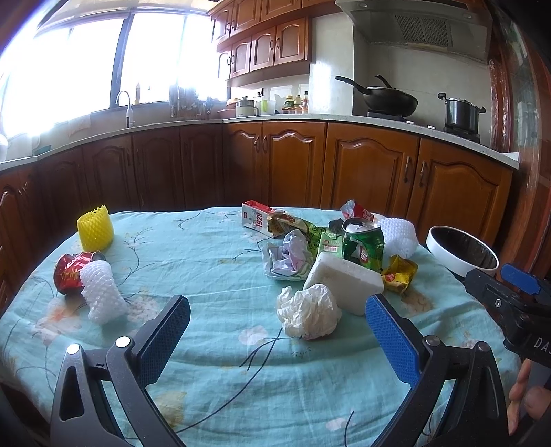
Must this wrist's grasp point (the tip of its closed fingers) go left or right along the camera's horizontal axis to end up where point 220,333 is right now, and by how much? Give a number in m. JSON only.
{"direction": "left", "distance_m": 0.069}

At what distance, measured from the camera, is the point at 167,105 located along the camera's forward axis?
1323mm

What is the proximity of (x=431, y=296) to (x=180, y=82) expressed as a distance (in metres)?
2.083

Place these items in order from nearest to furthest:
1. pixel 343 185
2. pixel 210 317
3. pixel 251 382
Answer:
1. pixel 251 382
2. pixel 210 317
3. pixel 343 185

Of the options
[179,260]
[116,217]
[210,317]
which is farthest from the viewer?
[116,217]

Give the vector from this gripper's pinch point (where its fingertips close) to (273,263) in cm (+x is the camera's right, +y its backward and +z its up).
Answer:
(-1.0, -19.4, -1.4)

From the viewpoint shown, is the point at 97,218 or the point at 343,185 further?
the point at 343,185

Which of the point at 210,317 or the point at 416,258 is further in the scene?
the point at 416,258

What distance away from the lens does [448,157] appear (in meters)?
0.642

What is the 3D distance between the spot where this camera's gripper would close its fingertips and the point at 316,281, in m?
0.132

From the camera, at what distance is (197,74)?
4.747 feet

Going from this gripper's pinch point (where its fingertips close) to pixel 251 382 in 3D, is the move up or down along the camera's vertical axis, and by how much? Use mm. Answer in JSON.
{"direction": "down", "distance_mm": 115}

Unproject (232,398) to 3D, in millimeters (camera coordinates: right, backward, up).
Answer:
(-44, -152, -159)

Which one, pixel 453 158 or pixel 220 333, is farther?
pixel 453 158

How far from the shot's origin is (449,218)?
713 millimetres

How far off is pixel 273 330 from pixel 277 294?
0.065m

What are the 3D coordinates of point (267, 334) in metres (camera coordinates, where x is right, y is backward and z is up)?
(-0.014, -0.230, -0.120)

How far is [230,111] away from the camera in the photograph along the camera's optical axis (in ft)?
5.223

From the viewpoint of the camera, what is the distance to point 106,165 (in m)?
0.867

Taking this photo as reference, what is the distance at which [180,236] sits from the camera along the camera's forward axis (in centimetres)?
42.2

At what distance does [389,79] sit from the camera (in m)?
1.003

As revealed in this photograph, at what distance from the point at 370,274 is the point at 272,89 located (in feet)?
5.983

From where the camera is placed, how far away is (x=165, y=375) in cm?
16.1

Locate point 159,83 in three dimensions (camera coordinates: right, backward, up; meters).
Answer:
(-1.008, -1.244, 1.244)

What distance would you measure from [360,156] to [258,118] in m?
0.682

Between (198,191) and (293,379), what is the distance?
1353 mm

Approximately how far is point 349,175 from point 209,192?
918 millimetres
